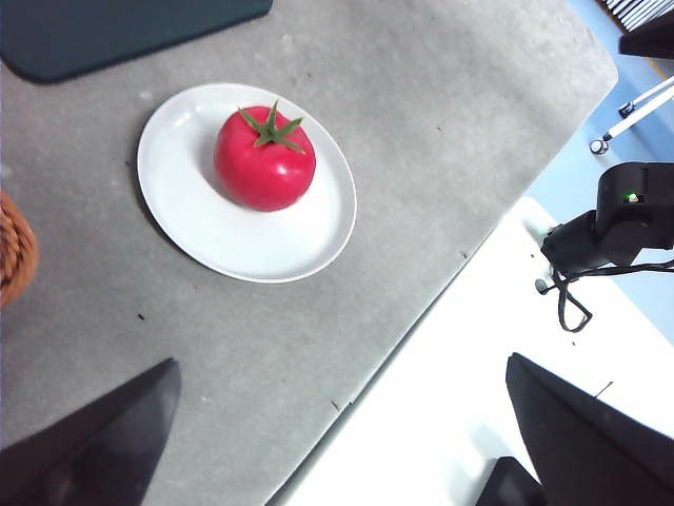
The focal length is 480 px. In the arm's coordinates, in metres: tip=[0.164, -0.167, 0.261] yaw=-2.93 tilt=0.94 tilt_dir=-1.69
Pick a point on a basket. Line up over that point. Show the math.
Basket: pixel (19, 252)
Going straight down, the gripper lands at: (200, 466)
Gap right in the picture: about -0.121 m
Gap up in the picture: about 0.097 m
Picture right, in the arm's axes = (cos(yaw), sin(yaw)) = (cos(-2.93), sin(-2.93)) = (-0.978, -0.210)
Picture up, in the arm's axes = (-sin(yaw), cos(yaw)) = (0.210, -0.978)
Move = gap right * picture right + gap up * picture up = -0.121 * (-0.978, -0.210) + 0.097 * (0.210, -0.978) = (0.139, -0.069) m
Target = tip + move = (0.164, -0.167) + (0.139, -0.069) = (0.303, -0.236) m
Length of the move = sqrt(0.139^2 + (-0.069)^2) = 0.155 m
Already lined up (within 0.02 m)? 0.155 >= 0.02, so no
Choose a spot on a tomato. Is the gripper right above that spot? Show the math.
Tomato: pixel (265, 157)
Going straight down, the gripper lands at: (200, 466)
Gap right in the picture: about 0.007 m
Gap up in the picture: about 0.203 m
Picture right, in the arm's axes = (cos(yaw), sin(yaw)) = (cos(-2.93), sin(-2.93)) = (-0.978, -0.210)
Picture up, in the arm's axes = (-sin(yaw), cos(yaw)) = (0.210, -0.978)
Move = gap right * picture right + gap up * picture up = 0.007 * (-0.978, -0.210) + 0.203 * (0.210, -0.978) = (0.036, -0.200) m
Target = tip + move = (0.164, -0.167) + (0.036, -0.200) = (0.200, -0.367) m
Length of the move = sqrt(0.036^2 + (-0.200)^2) = 0.203 m
Lined up (within 0.02 m)? 0.203 >= 0.02, so no
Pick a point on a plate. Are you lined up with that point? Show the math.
Plate: pixel (286, 245)
Going straight down, the gripper lands at: (200, 466)
Gap right in the picture: about 0.047 m
Gap up in the picture: about 0.174 m
Picture right, in the arm's axes = (cos(yaw), sin(yaw)) = (cos(-2.93), sin(-2.93)) = (-0.978, -0.210)
Picture up, in the arm's axes = (-sin(yaw), cos(yaw)) = (0.210, -0.978)
Move = gap right * picture right + gap up * picture up = 0.047 * (-0.978, -0.210) + 0.174 * (0.210, -0.978) = (-0.009, -0.180) m
Target = tip + move = (0.164, -0.167) + (-0.009, -0.180) = (0.155, -0.347) m
Length of the move = sqrt((-0.009)^2 + (-0.180)^2) = 0.180 m
Lined up (within 0.02 m)? 0.180 >= 0.02, so no
